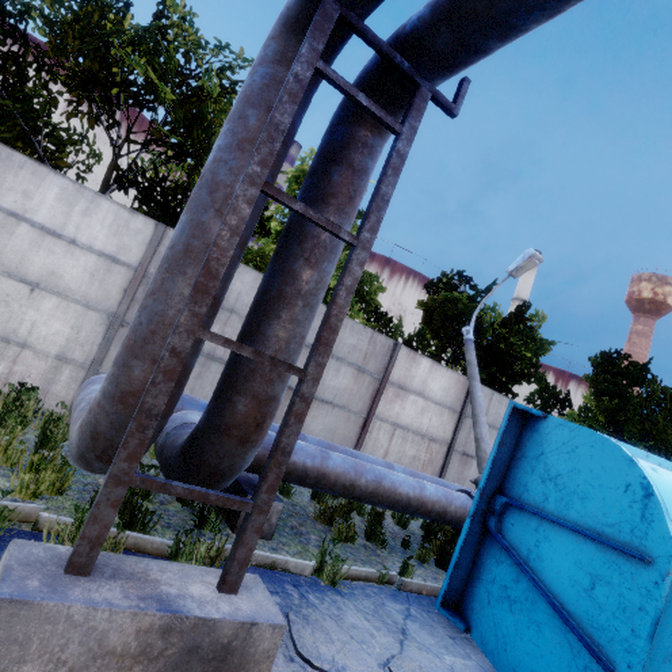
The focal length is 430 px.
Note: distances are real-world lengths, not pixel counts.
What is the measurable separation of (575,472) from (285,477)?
3.47m

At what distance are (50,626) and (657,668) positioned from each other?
15.3ft

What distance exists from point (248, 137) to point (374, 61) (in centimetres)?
137

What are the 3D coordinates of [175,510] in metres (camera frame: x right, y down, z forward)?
(-2.07, 2.20, 5.61)

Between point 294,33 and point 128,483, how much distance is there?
3.54 meters

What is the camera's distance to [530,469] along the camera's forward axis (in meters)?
5.59

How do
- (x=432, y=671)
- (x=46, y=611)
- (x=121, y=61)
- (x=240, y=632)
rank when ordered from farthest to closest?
(x=121, y=61) > (x=432, y=671) > (x=240, y=632) > (x=46, y=611)

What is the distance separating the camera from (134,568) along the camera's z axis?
9.53 ft

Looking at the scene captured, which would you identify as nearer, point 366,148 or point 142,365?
point 142,365

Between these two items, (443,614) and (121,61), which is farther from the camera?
(121,61)

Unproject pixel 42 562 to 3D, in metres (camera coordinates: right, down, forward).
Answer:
(-1.73, 1.32, 2.56)

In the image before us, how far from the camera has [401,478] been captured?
716 cm

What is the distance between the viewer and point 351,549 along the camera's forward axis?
696 centimetres

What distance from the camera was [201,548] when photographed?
4.28 metres

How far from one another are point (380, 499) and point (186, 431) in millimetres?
3643

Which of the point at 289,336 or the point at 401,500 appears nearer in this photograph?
the point at 289,336

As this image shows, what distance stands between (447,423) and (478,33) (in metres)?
9.91

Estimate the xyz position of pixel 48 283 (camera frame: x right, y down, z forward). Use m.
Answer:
(-4.71, -0.87, 6.79)

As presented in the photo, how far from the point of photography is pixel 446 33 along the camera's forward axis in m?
3.07

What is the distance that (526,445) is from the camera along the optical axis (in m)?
5.78

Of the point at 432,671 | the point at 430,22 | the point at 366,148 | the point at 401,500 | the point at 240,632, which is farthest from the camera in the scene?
the point at 401,500

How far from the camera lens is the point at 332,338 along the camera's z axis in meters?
3.31

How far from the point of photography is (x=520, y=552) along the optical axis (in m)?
5.30
